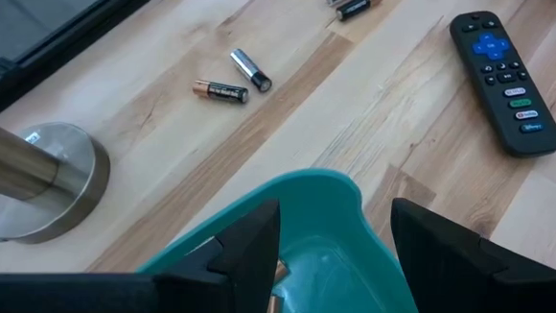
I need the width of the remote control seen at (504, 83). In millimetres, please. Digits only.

42

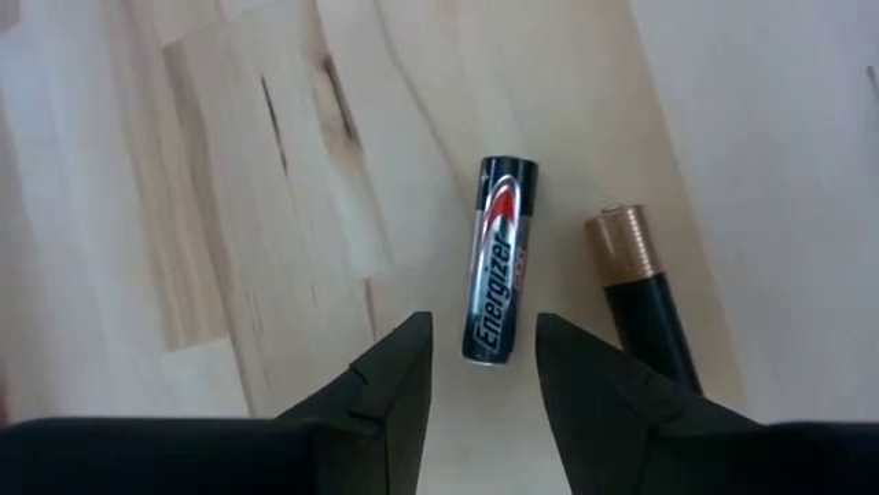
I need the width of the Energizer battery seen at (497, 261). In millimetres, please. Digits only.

13

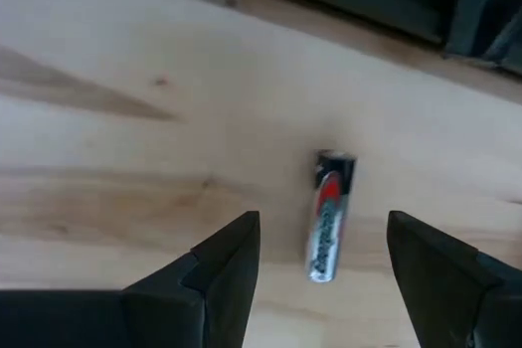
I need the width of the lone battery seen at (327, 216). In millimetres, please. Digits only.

11

